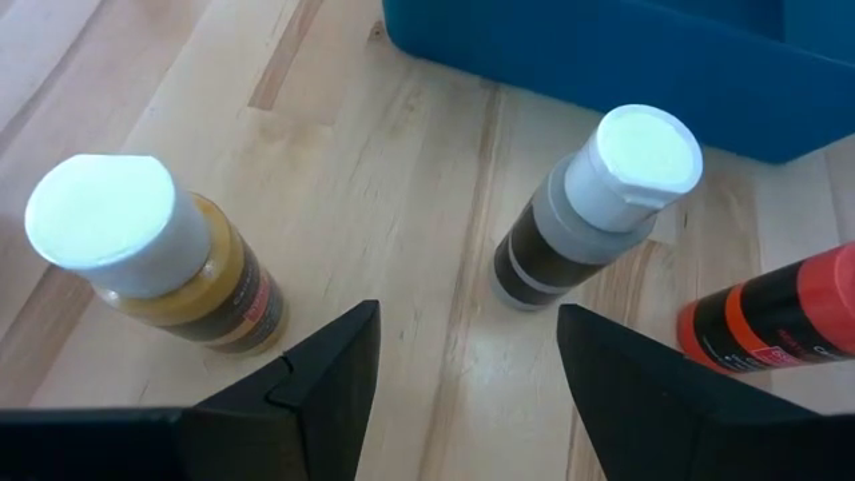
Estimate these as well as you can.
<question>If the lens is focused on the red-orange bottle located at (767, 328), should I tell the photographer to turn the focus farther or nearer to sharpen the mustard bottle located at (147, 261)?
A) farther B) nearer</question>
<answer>B) nearer</answer>
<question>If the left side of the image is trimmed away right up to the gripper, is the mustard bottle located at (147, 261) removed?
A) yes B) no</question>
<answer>A) yes</answer>
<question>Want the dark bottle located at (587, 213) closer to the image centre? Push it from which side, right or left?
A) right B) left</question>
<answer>A) right</answer>
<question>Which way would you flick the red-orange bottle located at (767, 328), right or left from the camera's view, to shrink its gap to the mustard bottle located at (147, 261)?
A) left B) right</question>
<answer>A) left</answer>
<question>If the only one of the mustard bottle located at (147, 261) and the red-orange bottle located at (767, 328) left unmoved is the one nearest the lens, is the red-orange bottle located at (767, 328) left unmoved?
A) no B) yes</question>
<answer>A) no</answer>
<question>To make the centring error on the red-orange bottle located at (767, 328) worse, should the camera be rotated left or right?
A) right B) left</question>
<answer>B) left</answer>
